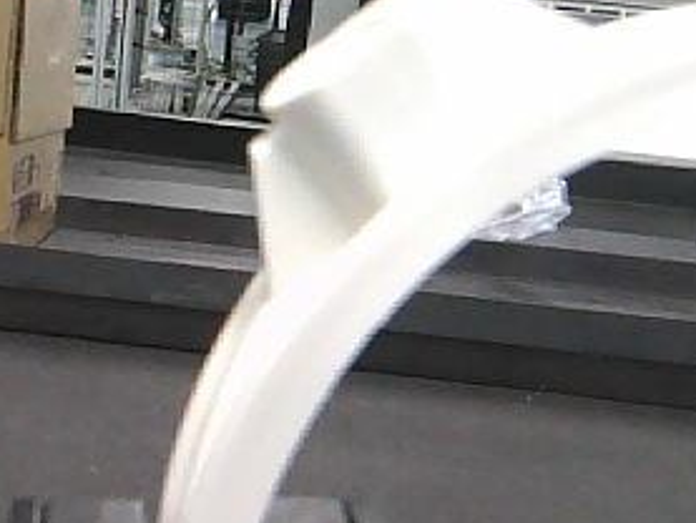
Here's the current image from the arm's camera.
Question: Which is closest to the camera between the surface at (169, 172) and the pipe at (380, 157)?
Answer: The pipe at (380, 157) is nearer the lens.

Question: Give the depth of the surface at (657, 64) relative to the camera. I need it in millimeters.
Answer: Maybe 93 mm.

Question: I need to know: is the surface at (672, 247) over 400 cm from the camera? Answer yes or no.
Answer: no

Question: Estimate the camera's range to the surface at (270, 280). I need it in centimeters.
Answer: Looks like 10 cm.

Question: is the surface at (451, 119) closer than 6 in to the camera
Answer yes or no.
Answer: yes

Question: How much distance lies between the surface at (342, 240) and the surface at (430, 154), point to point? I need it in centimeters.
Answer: I get 1 cm.

